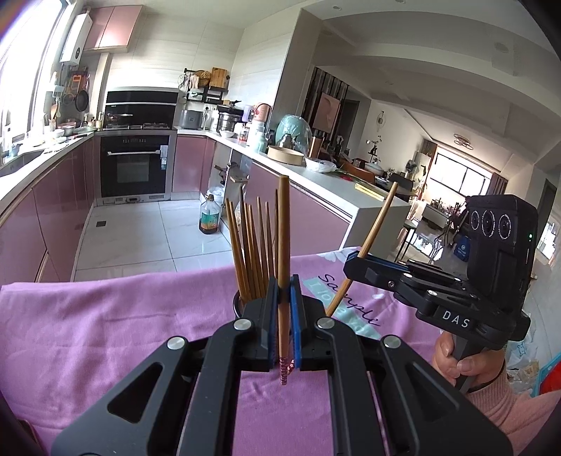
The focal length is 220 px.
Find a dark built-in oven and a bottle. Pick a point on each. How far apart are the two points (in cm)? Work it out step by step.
Dark built-in oven: pixel (135, 160), depth: about 172.6 cm
Bottle: pixel (209, 208), depth: about 173.3 cm
Offset across the image: about 99.8 cm
Depth offset = 173.3 - 172.6 = 0.7 cm
Distance = sqrt(offset across the image^2 + depth offset^2) = sqrt(99.8^2 + 0.7^2) = 99.8 cm
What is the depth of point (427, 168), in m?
4.785
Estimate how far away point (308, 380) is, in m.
0.243
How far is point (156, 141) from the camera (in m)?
1.763
